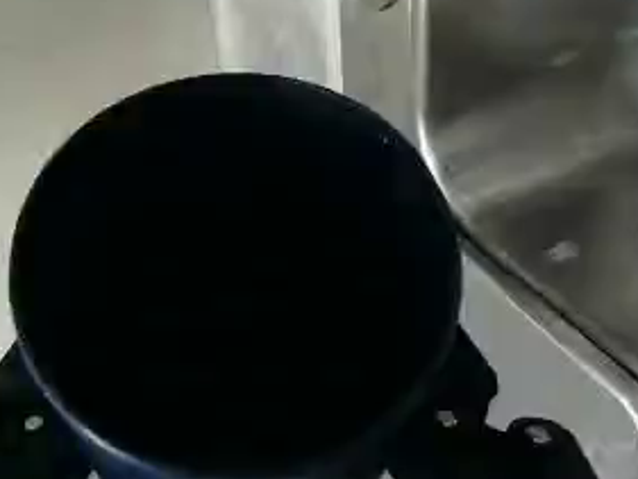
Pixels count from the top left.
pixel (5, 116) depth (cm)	39.8
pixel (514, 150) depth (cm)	41.3
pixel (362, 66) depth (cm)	43.5
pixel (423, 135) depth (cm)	40.2
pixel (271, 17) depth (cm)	43.0
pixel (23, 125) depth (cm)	40.9
